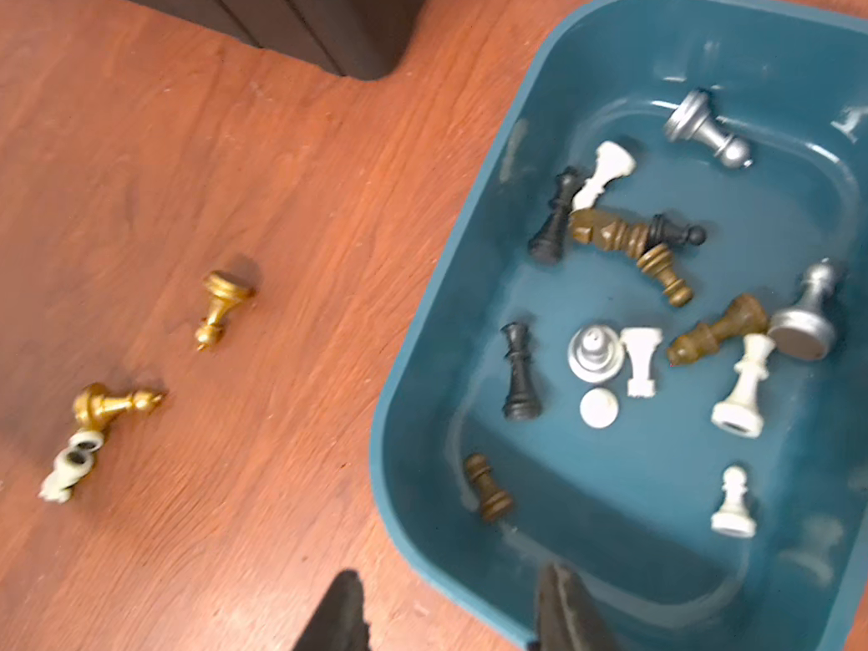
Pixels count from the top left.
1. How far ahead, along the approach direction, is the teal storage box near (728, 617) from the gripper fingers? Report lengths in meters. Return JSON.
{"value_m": 0.08}
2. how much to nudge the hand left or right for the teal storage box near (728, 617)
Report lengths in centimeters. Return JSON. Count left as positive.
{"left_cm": -10}
